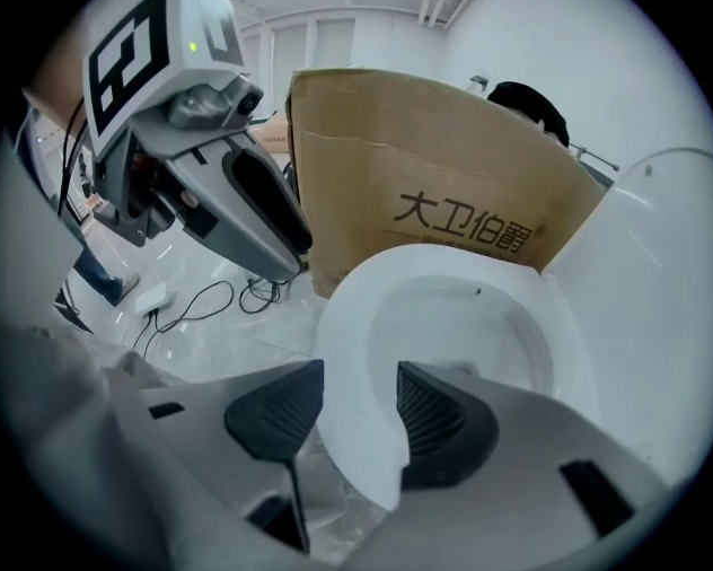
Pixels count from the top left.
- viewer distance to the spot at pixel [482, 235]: 337 mm
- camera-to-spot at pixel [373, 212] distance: 357 mm
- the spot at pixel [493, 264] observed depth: 257 mm
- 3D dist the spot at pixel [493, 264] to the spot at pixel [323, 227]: 386 mm
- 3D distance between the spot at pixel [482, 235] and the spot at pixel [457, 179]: 153 mm
